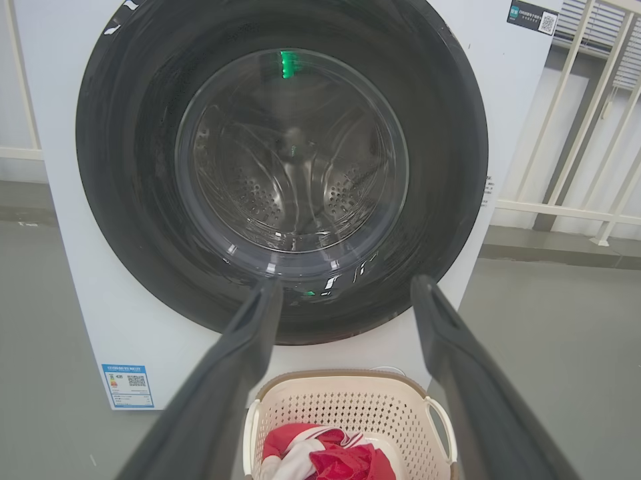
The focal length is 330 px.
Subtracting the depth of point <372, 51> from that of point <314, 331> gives fourteen centimetres.
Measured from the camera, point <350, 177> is forty-eight centimetres away.
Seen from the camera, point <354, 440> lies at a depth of fifty-five centimetres.
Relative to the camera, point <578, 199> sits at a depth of one hundred sixty-six centimetres.
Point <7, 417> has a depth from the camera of sixty centimetres.
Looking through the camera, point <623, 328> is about one hundred four centimetres away.
